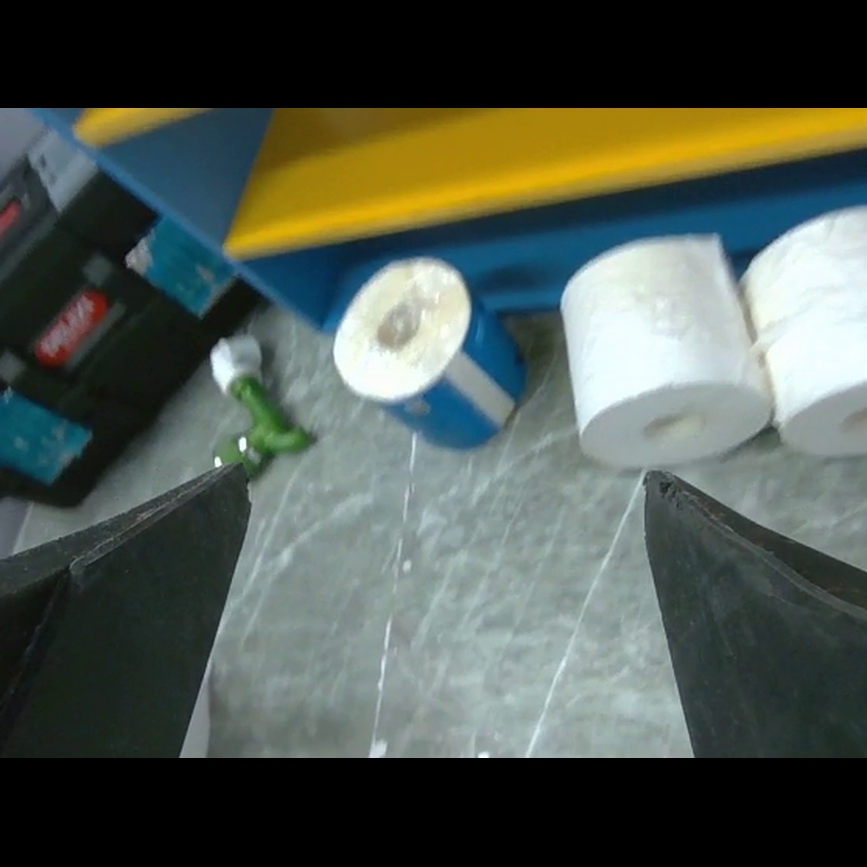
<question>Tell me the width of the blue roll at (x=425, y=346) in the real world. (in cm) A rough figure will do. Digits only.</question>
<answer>10</answer>
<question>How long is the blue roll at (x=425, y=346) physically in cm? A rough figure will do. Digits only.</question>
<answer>14</answer>
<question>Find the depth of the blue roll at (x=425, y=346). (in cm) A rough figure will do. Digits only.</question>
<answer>45</answer>
